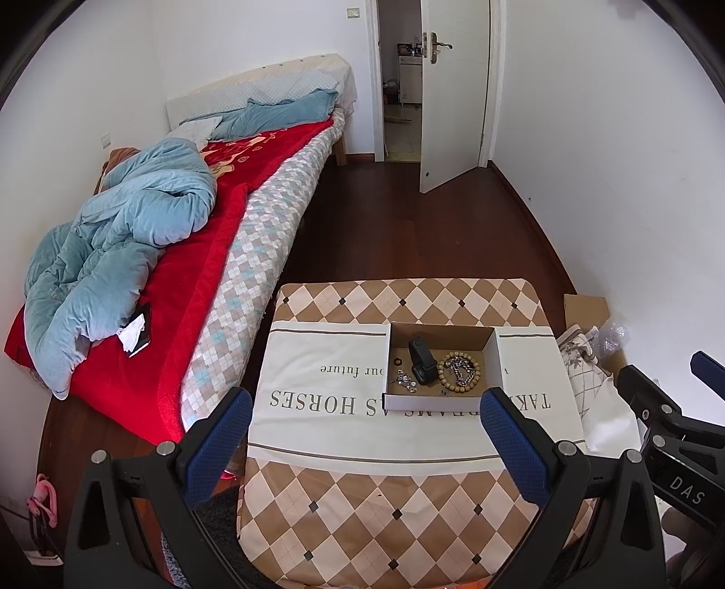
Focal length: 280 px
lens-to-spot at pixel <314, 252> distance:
54.0 in
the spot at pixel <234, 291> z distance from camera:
23.0 in
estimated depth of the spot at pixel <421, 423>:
15.9 in
